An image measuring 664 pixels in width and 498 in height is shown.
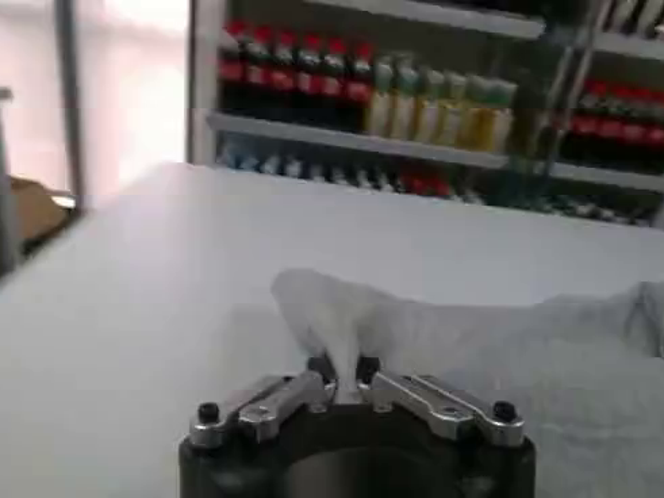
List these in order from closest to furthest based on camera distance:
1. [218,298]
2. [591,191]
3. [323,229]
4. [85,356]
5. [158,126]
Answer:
[85,356] < [218,298] < [323,229] < [591,191] < [158,126]

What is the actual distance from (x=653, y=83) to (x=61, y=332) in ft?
6.461

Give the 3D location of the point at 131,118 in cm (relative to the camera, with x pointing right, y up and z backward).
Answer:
(-84.3, 54.9, -184.6)

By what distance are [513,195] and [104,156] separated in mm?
1642

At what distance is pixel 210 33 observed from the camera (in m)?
1.208

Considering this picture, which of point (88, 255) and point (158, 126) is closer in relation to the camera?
point (88, 255)

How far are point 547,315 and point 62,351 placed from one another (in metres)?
0.311

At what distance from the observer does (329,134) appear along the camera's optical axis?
1.258 meters

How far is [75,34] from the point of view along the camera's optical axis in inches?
66.69

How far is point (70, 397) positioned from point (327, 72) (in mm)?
1171

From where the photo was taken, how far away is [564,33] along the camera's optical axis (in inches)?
45.03

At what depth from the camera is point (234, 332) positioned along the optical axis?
0.278 metres

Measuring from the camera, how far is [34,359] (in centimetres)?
22.9

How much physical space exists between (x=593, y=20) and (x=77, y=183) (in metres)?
1.944

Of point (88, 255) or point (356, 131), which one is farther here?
point (356, 131)

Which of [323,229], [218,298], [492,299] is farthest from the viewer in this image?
[323,229]

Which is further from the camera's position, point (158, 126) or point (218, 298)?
point (158, 126)

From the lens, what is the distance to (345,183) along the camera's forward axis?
1.361 metres

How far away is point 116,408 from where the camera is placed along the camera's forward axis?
0.210 m

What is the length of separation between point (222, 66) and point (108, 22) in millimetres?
836

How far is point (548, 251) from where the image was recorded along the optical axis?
49.6 centimetres

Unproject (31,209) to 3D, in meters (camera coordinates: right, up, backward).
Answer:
(-1.205, 0.160, -1.736)

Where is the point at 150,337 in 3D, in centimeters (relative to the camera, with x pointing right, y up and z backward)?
(-10.8, -5.3, -26.0)
